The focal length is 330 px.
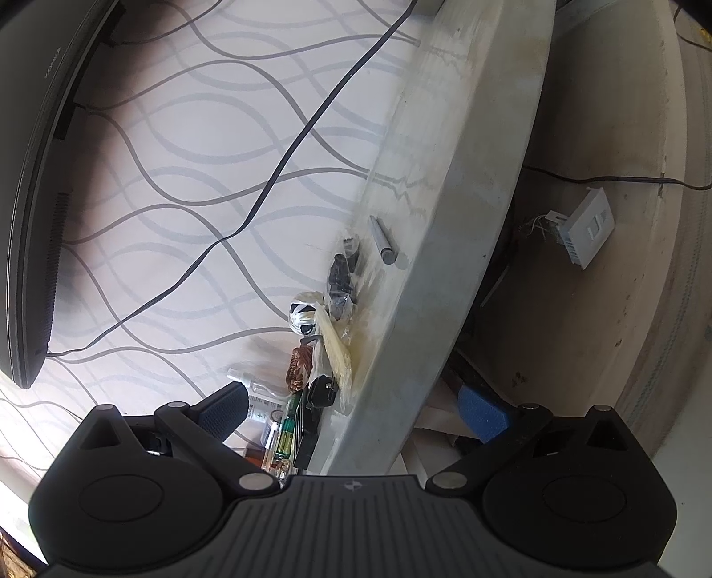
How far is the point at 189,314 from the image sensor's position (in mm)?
502

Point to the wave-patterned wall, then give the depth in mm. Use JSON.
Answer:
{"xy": [200, 134], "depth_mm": 427}

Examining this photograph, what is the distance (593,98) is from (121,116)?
2.224 feet

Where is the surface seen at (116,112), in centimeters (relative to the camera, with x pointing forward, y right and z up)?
(39.8, -42.7, 34.7)

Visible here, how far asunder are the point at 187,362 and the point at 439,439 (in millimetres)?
478

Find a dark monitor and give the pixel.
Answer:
[31,178]

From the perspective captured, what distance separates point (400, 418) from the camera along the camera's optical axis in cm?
14.8

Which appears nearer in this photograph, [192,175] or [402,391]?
[402,391]

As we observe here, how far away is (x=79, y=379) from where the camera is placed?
52.9 centimetres

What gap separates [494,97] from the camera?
0.384 feet

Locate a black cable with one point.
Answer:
(285, 156)

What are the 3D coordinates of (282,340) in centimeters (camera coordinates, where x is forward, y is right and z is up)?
(51.5, -11.6, -5.2)

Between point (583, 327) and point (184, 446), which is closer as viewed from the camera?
point (184, 446)

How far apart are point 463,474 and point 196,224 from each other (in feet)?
1.682

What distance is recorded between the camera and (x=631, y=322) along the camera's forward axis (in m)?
0.155

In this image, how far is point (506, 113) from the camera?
11.9 centimetres

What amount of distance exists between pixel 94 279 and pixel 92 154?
0.235 m

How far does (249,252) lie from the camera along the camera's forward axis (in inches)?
18.82

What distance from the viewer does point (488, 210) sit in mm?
129

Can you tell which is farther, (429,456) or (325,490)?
(429,456)

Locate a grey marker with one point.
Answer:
[383, 240]
